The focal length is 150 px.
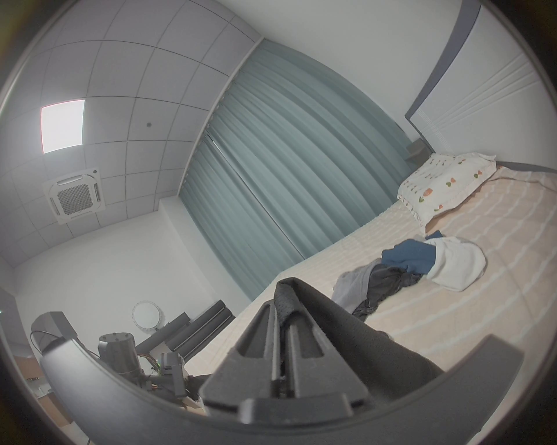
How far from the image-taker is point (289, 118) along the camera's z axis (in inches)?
57.15

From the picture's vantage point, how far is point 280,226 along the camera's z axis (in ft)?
6.278

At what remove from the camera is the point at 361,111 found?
111.0 cm

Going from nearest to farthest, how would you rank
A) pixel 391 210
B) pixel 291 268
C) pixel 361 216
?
pixel 391 210, pixel 361 216, pixel 291 268

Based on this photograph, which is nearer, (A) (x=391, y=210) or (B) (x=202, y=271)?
(A) (x=391, y=210)

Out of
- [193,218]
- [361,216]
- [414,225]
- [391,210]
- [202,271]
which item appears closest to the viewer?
[414,225]

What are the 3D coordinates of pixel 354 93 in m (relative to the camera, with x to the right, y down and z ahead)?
(0.750, -1.263, 1.071)

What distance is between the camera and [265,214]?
196.6cm

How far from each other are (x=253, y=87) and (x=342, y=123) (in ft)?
4.091

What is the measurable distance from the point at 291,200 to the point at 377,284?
143.6 centimetres

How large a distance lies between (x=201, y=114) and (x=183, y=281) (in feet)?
9.595

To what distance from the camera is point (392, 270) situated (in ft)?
1.183

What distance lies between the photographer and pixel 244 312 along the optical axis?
1.256 meters

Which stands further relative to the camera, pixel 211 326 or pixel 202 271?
pixel 202 271

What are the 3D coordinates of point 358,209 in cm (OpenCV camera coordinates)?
(80.8, -13.2, 139.6)

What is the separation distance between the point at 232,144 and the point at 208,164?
0.643 m

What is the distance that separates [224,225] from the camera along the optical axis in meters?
2.453

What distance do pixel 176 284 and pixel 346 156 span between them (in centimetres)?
330.9

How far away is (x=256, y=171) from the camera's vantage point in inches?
72.85

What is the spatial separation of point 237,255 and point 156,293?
1674 millimetres

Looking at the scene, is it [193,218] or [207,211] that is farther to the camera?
[193,218]

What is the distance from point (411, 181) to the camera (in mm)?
733

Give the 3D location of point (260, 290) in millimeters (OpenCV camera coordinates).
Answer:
(-309, 1186, 2515)
